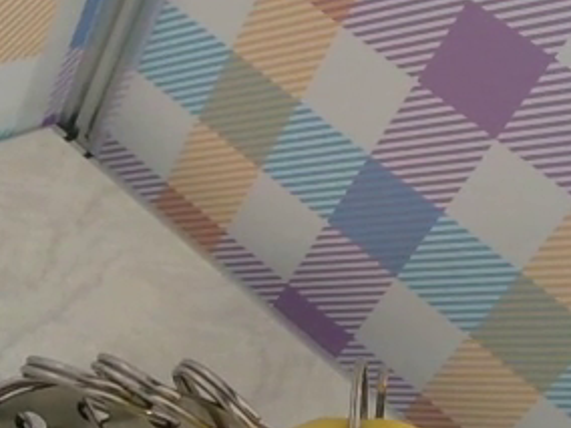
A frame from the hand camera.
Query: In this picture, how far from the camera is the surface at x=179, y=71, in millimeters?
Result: 826
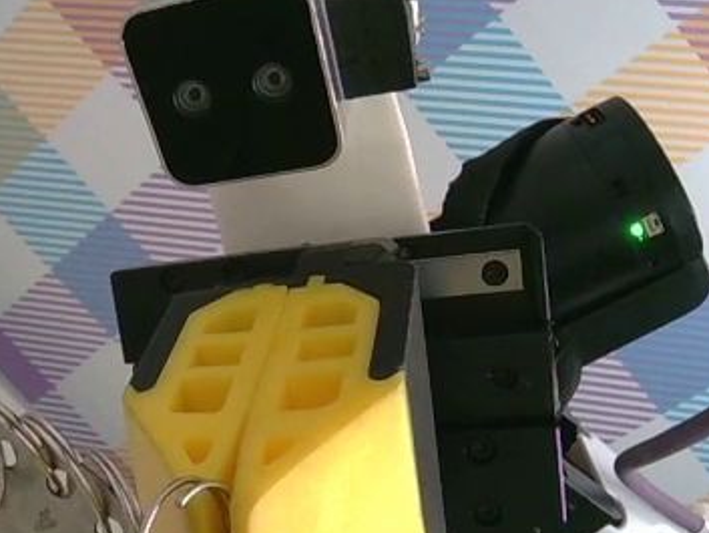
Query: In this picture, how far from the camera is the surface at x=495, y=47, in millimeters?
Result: 628
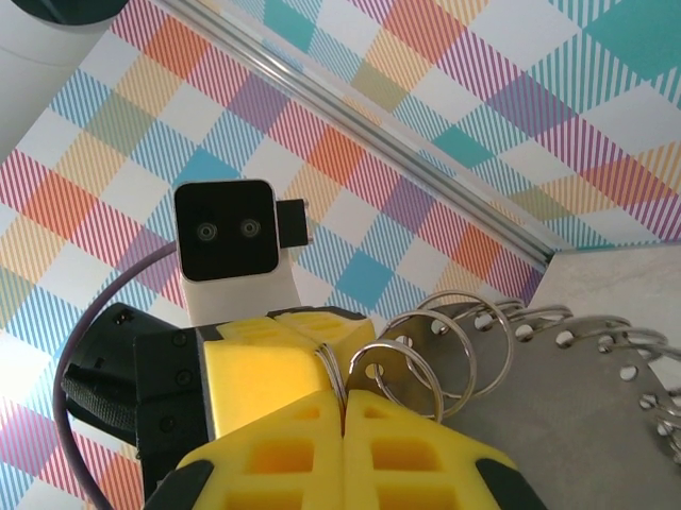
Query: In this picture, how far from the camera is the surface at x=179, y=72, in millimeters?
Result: 754
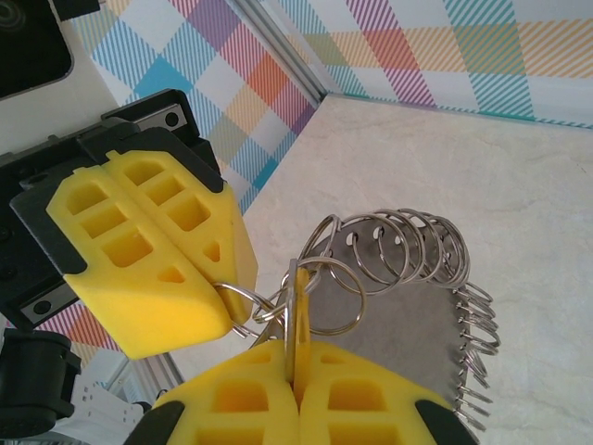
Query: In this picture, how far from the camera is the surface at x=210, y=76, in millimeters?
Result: 774
